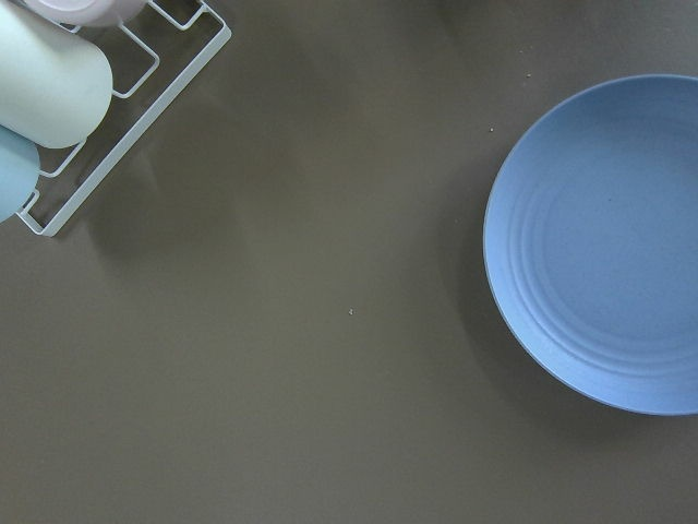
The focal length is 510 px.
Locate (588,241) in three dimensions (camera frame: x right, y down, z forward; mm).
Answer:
(171, -17, 363)

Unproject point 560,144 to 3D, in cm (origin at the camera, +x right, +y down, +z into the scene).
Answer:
(15.0, -8.6, 36.2)

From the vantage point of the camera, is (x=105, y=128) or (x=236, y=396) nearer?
(x=236, y=396)

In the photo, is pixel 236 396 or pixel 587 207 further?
pixel 236 396

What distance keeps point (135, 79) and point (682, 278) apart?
0.45m

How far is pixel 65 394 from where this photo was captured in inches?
16.19

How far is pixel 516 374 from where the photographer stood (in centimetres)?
36.6

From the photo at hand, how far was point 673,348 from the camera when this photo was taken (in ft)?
1.15

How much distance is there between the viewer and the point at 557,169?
36.7cm

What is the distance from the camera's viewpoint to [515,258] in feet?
1.20

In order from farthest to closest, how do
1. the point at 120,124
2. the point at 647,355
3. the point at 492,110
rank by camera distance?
the point at 120,124 → the point at 492,110 → the point at 647,355

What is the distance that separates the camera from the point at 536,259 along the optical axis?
1.200 feet

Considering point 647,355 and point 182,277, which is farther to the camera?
point 182,277

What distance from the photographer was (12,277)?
1.395 feet

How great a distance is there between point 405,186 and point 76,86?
22.7 centimetres

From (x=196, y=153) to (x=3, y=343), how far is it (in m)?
0.23

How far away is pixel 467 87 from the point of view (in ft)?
1.26

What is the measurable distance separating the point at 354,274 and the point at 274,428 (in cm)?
13.2

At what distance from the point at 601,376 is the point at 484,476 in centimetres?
10.8

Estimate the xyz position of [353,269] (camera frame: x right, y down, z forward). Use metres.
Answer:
(0.003, 0.003, 0.387)

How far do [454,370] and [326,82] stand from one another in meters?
0.24

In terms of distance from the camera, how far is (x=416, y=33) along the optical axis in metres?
0.39

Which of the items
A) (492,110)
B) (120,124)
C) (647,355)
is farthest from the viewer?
(120,124)
